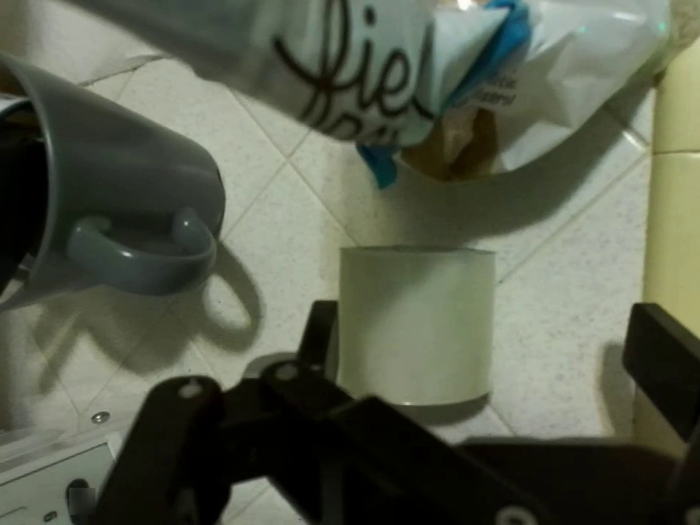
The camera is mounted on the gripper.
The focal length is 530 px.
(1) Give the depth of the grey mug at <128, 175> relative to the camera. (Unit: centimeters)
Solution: 21.6 cm.
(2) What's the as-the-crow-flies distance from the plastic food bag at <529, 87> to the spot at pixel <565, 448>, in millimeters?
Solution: 99 mm.
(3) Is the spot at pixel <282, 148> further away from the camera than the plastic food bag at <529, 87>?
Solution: Yes.
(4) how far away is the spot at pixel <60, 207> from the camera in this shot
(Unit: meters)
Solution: 0.185 m.
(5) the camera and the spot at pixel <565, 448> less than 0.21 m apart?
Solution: Yes.
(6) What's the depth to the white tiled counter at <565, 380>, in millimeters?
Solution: 203 mm.
